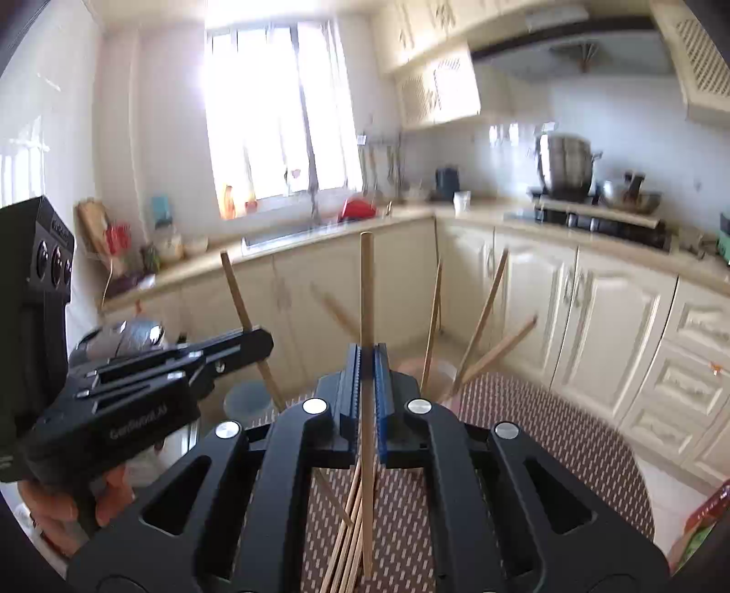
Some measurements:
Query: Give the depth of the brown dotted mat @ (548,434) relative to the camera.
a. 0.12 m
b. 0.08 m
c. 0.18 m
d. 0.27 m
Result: d
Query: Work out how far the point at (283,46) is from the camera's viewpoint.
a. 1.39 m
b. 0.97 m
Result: a
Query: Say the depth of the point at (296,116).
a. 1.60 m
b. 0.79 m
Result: a
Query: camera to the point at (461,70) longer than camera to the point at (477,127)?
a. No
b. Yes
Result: a
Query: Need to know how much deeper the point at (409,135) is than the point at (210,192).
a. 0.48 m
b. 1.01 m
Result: a
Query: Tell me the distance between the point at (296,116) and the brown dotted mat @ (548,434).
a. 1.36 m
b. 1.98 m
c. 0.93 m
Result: b
